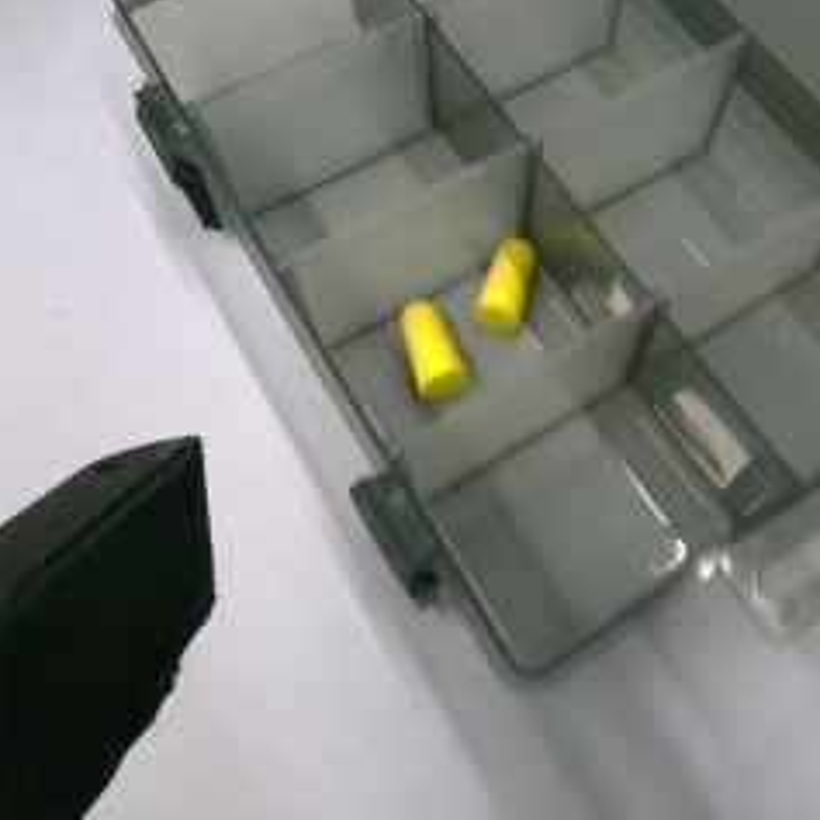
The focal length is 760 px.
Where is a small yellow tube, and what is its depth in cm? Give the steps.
Pixel: (499, 309)
Endpoints: (493, 330), (517, 240)
Span in the image = √((517 − 493)² + (330 − 240)²) = 93 px
Real span ≈ 2.5 cm
Distance from the camera = focal length × real span ÷ span in the image = 760 × 2.5 ÷ 93 = 20.4 cm
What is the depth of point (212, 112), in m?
0.175
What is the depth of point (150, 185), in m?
0.216
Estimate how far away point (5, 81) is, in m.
0.230
